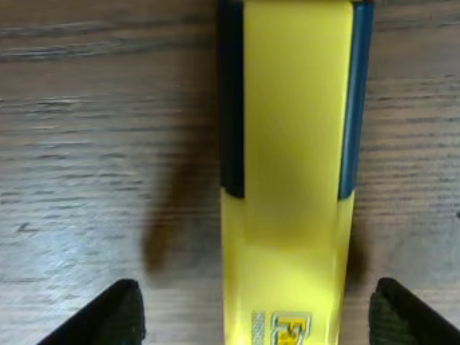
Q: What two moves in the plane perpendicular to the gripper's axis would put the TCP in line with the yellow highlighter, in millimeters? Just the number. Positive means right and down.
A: [+6, -39]
